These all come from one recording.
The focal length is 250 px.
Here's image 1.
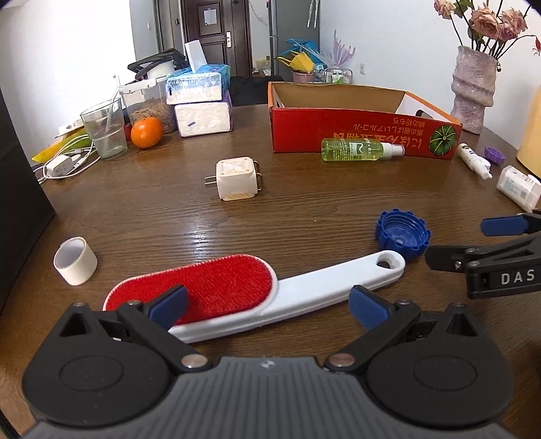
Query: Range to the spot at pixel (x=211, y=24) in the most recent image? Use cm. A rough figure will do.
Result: Close to 330 cm.
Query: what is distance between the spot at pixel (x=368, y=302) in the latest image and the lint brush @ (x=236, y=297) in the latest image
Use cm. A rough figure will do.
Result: Close to 8 cm.
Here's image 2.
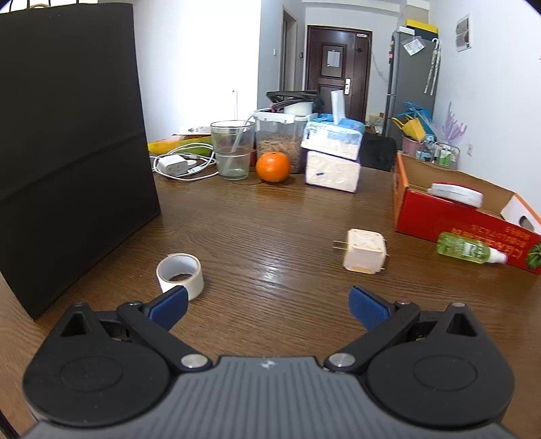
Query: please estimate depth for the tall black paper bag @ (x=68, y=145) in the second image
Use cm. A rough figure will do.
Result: 19 cm, roughly.
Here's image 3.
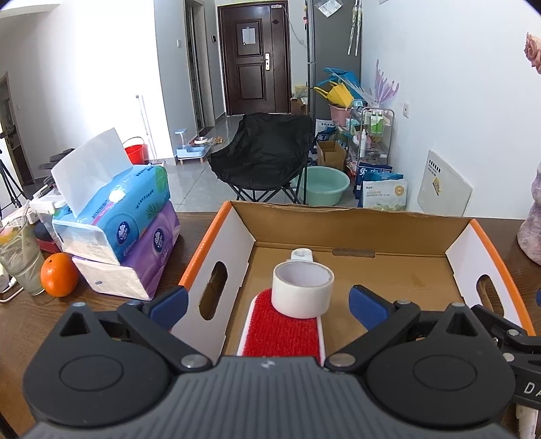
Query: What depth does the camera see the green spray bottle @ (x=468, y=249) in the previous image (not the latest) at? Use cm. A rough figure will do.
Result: About 27 cm from the camera.
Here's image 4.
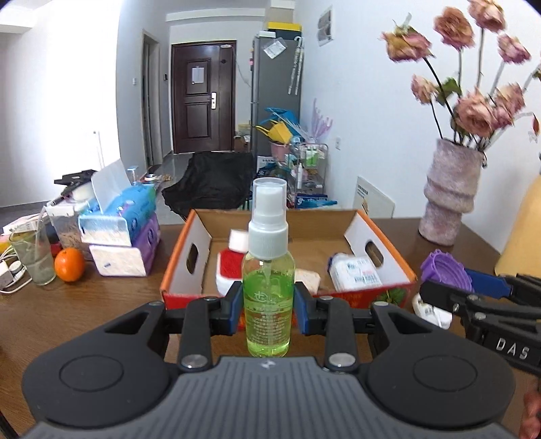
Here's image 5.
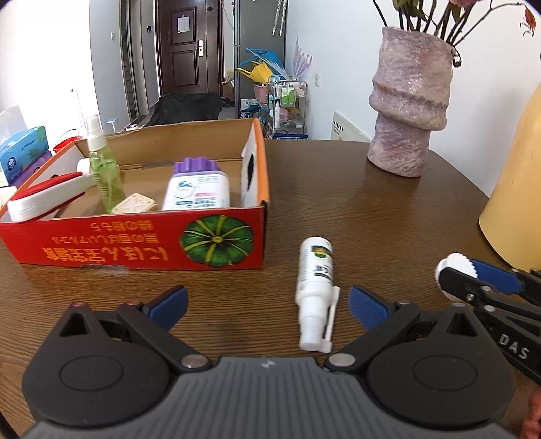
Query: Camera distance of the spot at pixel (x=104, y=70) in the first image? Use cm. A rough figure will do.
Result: Depth: 184 cm.
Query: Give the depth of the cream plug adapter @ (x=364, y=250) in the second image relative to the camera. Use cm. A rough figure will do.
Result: Around 25 cm.
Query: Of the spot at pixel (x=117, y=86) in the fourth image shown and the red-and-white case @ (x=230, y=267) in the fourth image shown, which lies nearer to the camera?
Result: The closer one is the red-and-white case @ (x=230, y=267) in the fourth image shown.
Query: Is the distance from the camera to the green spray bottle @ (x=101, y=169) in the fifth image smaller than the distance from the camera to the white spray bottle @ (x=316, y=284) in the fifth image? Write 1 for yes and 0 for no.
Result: 0
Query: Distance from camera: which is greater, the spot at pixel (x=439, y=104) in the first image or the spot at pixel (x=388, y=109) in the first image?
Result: The spot at pixel (x=439, y=104) in the first image.
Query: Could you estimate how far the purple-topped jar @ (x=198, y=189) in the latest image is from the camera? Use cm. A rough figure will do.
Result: 23 cm or so.
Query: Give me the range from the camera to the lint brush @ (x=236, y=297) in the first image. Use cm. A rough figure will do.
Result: It's 16 cm away.
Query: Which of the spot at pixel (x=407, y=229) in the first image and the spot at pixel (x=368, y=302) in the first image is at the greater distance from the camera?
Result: The spot at pixel (x=407, y=229) in the first image, by depth.
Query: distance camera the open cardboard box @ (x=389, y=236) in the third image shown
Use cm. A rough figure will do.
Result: That's 30 cm.
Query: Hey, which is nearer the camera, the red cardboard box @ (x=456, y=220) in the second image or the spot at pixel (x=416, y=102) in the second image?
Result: The red cardboard box @ (x=456, y=220) in the second image sits closer.
